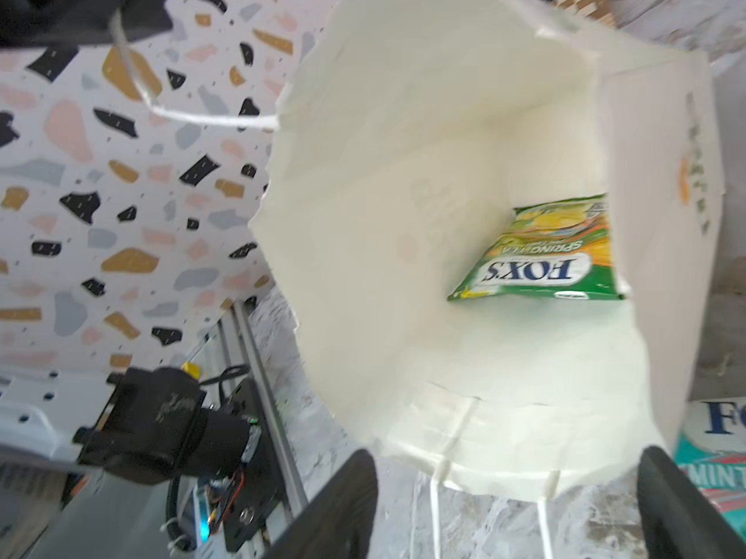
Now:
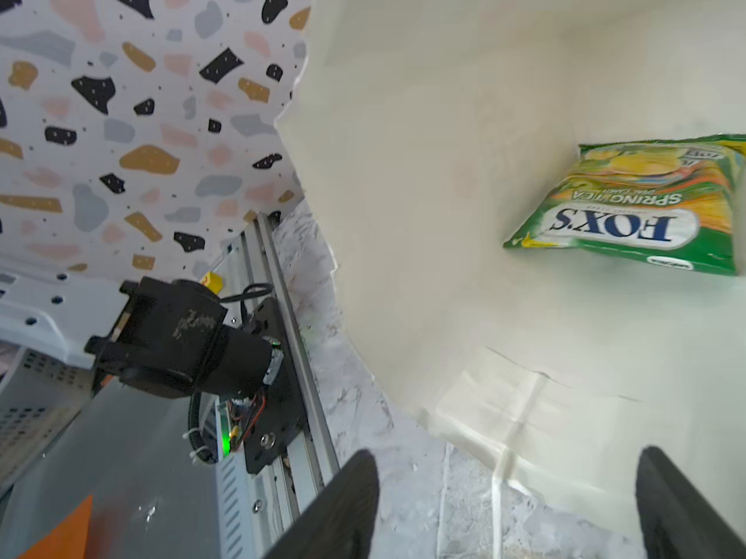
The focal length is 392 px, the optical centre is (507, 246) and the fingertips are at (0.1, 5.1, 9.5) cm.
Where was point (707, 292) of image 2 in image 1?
[598, 315]
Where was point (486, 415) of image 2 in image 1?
[428, 435]
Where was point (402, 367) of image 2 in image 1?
[358, 406]
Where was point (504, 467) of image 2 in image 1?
[441, 473]
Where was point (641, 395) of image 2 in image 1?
[549, 400]
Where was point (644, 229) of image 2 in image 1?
[552, 271]
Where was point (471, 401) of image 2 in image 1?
[416, 426]
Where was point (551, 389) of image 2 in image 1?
[481, 408]
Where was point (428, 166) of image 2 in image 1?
[376, 242]
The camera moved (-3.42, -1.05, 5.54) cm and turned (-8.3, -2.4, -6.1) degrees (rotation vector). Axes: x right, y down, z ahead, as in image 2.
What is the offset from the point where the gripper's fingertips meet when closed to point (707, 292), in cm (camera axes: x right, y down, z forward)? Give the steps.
Same point in image 1: (598, 315)
Lens distortion: small
Corrected for the turn = (598, 315) rotated by (8.3, 2.4, 6.1) degrees = (609, 268)
Disparity in x = 609 - 707 = -98 px
Pixels from centre = 609 - 507 = 102 px
Depth = (focal length * move right - pixels from centre * move ahead) / disparity = (392 * (-3.42) - 102 * 5.54) / (-98) = (-1340.64 - 565.08) / (-98) = -1905.72 / (-98) = 19.4 cm
Right of the camera ~ 9.9 cm
Down from the camera ~ 2.1 cm
Offset = (right, down, depth) - fingertips = (9.9, 2.1, 19.4) - (0.1, 5.1, 9.5) = (9.8, -3.0, 9.9) cm
Between the fingers? no
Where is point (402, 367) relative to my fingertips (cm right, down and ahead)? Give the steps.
Same point in image 1: (358, 406)
Lens distortion: small, but non-square pixels can throw off triangulation
Depth by eye ~ 18.6 cm
Right of the camera ~ -5.0 cm
Down from the camera ~ 5.4 cm
Offset = (right, down, depth) - fingertips = (-5.0, 5.4, 18.6) - (0.1, 5.1, 9.5) = (-5.1, 0.3, 9.1) cm
Between the fingers? no
